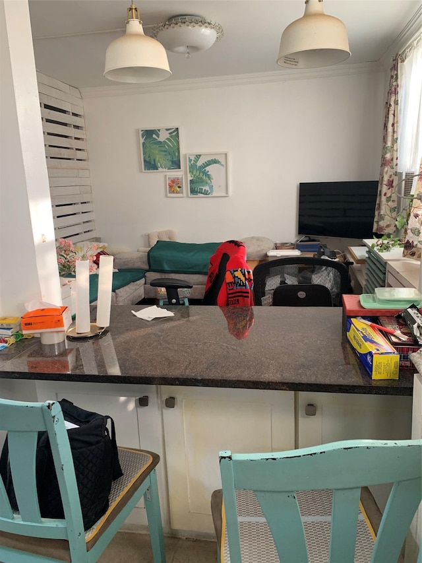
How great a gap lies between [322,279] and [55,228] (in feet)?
10.9

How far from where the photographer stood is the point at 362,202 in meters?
4.40

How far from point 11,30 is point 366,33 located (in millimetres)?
3031

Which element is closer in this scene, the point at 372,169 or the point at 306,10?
the point at 306,10

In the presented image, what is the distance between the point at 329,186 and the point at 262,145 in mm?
897

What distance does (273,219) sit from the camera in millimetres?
4934

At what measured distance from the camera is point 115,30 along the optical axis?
313 cm

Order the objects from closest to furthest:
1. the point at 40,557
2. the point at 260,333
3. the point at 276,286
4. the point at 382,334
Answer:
the point at 40,557 < the point at 382,334 < the point at 260,333 < the point at 276,286

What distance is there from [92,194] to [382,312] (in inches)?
182

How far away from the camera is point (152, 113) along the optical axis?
4.92 metres

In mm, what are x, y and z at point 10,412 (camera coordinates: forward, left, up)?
(855, 410, -268)

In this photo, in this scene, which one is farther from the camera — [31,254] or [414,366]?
[31,254]

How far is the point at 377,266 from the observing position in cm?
278

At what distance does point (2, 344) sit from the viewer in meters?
1.55

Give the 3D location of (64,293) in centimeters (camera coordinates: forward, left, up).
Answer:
(188, 66, -5)

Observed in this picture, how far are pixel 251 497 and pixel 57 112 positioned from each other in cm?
448

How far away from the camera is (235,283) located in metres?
2.01

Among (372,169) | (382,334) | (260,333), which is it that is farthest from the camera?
(372,169)

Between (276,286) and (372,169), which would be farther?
(372,169)

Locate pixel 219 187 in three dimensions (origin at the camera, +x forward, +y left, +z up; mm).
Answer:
(4953, -105, 1108)

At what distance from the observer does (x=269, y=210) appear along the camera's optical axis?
4.92 meters

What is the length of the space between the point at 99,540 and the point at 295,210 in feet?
14.0

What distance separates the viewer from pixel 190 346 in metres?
1.44
